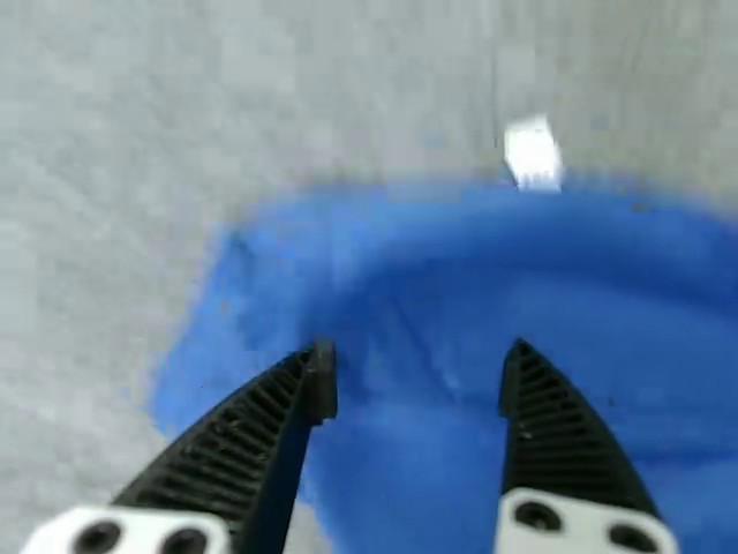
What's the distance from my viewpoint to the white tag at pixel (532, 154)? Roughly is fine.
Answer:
0.17 m.
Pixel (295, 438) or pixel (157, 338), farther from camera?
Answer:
Pixel (157, 338).
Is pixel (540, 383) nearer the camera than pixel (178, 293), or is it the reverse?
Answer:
Pixel (540, 383).
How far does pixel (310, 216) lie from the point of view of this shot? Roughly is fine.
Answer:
0.16 m.
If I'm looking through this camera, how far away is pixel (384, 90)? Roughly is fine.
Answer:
0.16 m.
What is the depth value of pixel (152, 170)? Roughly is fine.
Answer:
0.16 m.
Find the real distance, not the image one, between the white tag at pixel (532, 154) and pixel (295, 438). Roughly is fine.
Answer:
0.11 m.
